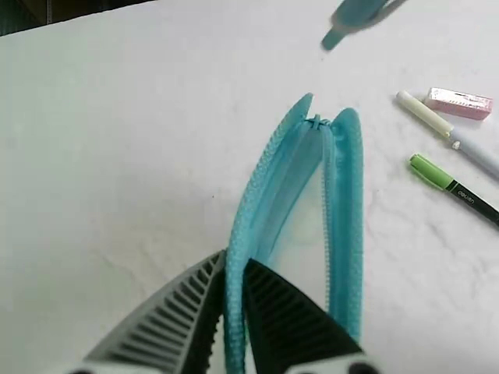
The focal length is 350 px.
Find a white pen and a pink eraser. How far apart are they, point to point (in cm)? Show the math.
White pen: at (437, 125), depth ≈ 35.2 cm
Pink eraser: at (458, 103), depth ≈ 34.8 cm
Gap in the image plane ≈ 2.9 cm
Depth gap = 35.2 - 34.8 = 0.4 cm
Distance = sqrt(gap in the image plane^2 + depth gap^2) = sqrt(2.9^2 + 0.4^2) = 2.9 cm
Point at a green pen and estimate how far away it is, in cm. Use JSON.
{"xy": [437, 178], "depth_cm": 32.6}
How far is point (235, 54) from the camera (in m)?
0.41
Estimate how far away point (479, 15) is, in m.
0.40
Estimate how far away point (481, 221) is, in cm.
31.6
